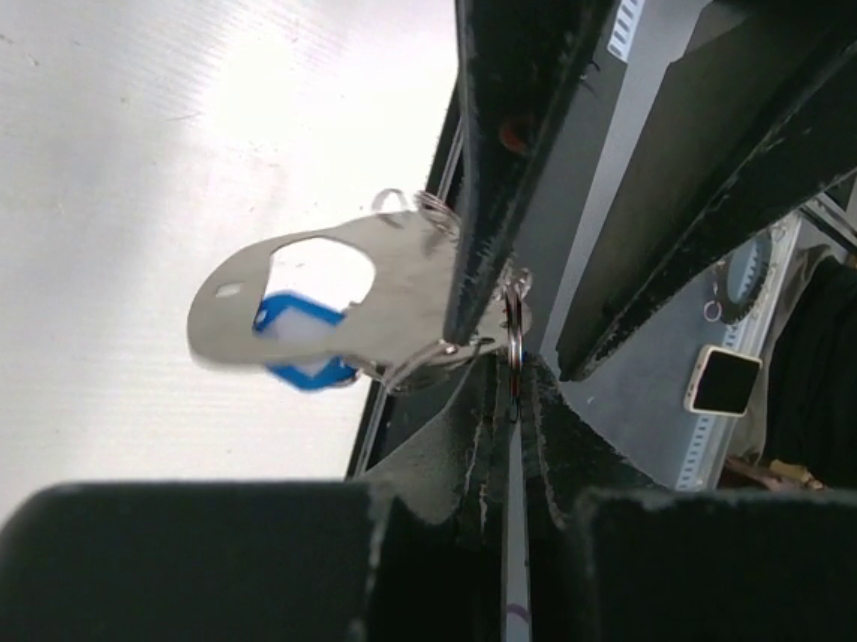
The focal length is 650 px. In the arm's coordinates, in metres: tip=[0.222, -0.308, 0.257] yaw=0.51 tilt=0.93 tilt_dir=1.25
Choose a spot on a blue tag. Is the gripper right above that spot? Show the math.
Blue tag: at (288, 309)
Spot straight below the gripper: (175, 221)
Offset right in the image: about -0.026 m, after correcting for the viewing angle (in raw pixels, the point is right of the landing spot)
Offset up in the image: about 0.007 m, after correcting for the viewing angle (in raw pixels, the point is below the landing spot)
Image right, in the arm's axes = (cos(yaw), sin(yaw)) = (cos(0.51), sin(0.51)) = (0.873, 0.488)
Image up, in the arm's axes = (-sin(yaw), cos(yaw)) = (-0.488, 0.873)
Move = offset right * image right + offset up * image up = -0.026 * (0.873, 0.488) + 0.007 * (-0.488, 0.873) = (-0.026, -0.007) m
Goal = tip + move = (0.222, -0.308) + (-0.026, -0.007) = (0.196, -0.315) m
Length of the move = sqrt((-0.026)^2 + (-0.007)^2) = 0.027 m
Lined up (within 0.02 m)? 0.027 >= 0.02, so no
